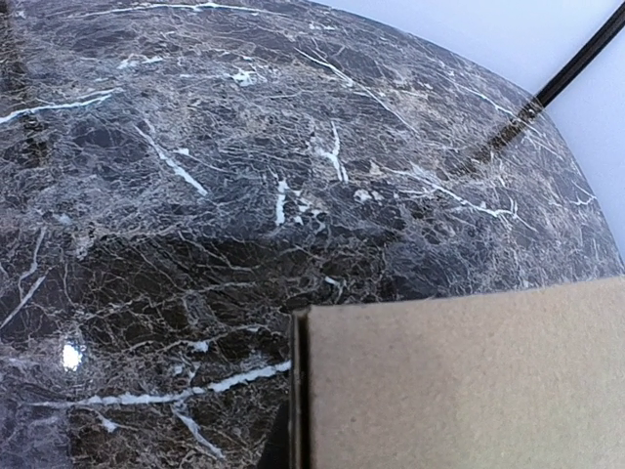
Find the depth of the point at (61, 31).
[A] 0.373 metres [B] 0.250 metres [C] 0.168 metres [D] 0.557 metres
B

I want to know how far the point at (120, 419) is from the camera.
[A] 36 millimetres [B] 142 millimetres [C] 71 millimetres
B

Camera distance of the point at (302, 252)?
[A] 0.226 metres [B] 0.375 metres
A

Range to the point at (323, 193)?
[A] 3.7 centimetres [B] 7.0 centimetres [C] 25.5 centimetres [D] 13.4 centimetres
C

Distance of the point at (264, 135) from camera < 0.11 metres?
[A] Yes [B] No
B

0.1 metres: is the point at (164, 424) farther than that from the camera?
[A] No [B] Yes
B

